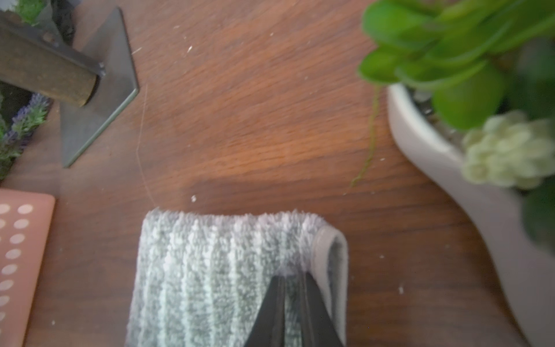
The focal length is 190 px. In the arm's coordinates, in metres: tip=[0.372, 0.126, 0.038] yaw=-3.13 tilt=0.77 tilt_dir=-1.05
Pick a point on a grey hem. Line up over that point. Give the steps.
Grey hem: pixel (323, 249)
Going straight down, the gripper lands at: (300, 273)
Error right in the image ≈ 0.020 m
Error up in the image ≈ 0.017 m
Image right, in the arm's axes = (cos(yaw), sin(yaw)) = (cos(-3.13), sin(-3.13)) = (-1.000, -0.012)
Image up, in the arm's axes = (-sin(yaw), cos(yaw)) = (0.012, -1.000)
Move = error right × image right + error up × image up = 0.020 × (-1.000, -0.012) + 0.017 × (0.012, -1.000) = (-0.020, -0.017) m
Target = tip + move = (0.372, 0.126) + (-0.020, -0.017) = (0.352, 0.109) m
Length of the move = √((-0.020)² + (-0.017)²) = 0.026 m
Lined up already (within 0.02 m)? 0.026 ≥ 0.02, so no
